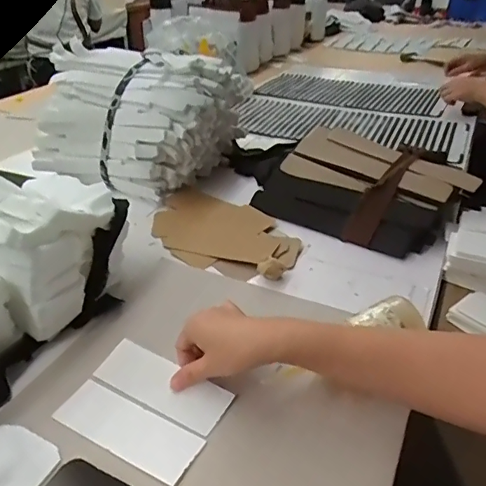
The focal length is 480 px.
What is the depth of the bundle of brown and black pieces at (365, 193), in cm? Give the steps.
Edges: (250, 204), (481, 181)
Real span ≈ 36.9 cm
Span in pixels = √((481 - 250)² + (204 - 181)²) = 232 px
Depth = focal length × real span / span in pixels = 480 × 36.9 / 232 = 76.3 cm
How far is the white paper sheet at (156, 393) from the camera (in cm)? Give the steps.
Edges: (108, 355), (222, 415)
Real span ≈ 13.2 cm
Span in pixels = √((222 - 108)² + (415 - 355)²) = 129 px
Depth = focal length × real span / span in pixels = 480 × 13.2 / 129 = 49.1 cm
